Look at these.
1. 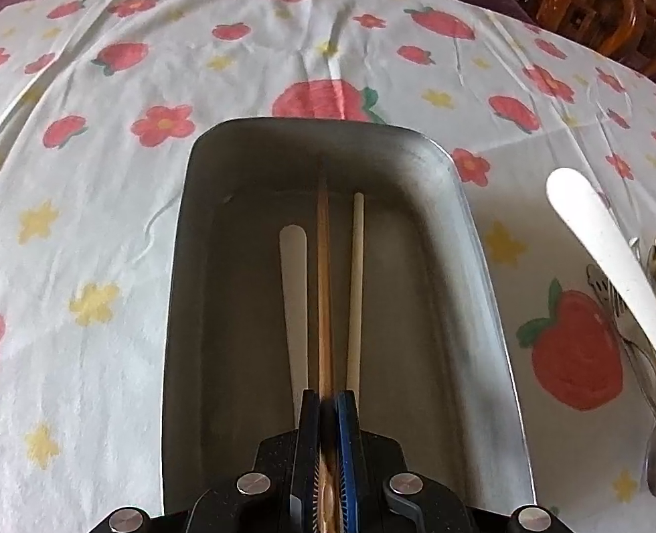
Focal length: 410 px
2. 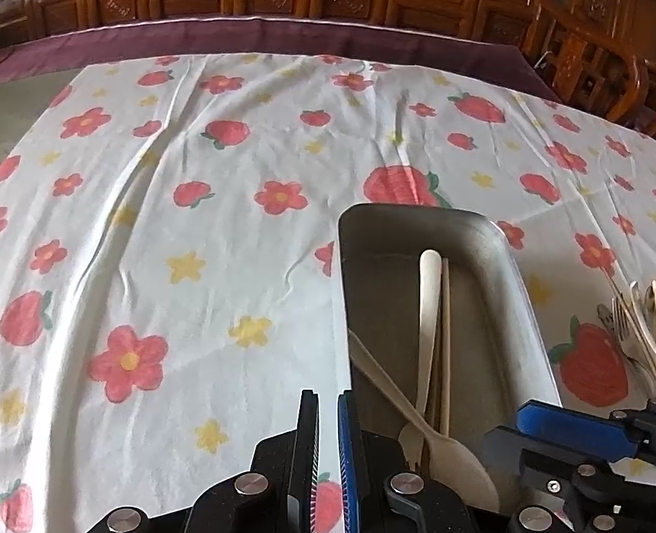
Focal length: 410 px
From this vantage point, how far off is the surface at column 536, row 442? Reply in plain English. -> That's 13.1 cm.
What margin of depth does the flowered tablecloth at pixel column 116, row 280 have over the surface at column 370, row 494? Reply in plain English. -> Roughly 20.6 cm.
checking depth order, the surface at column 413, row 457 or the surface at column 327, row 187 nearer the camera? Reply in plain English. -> The surface at column 413, row 457 is closer to the camera.
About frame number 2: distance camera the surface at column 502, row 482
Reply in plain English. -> Roughly 21.2 cm.
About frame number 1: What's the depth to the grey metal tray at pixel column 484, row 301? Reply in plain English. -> Its depth is about 15.6 cm.
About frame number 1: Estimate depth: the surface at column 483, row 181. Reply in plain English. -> Maybe 26.5 cm.
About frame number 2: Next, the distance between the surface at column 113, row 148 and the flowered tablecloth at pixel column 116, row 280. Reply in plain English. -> They're about 18.4 cm apart.
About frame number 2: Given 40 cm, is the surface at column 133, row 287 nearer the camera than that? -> yes
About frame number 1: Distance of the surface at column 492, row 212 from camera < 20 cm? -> no
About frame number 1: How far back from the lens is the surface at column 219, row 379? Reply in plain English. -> Close to 17.1 cm.
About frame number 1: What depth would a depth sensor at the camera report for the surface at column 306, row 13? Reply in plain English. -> The camera is 36.1 cm from the surface at column 306, row 13.
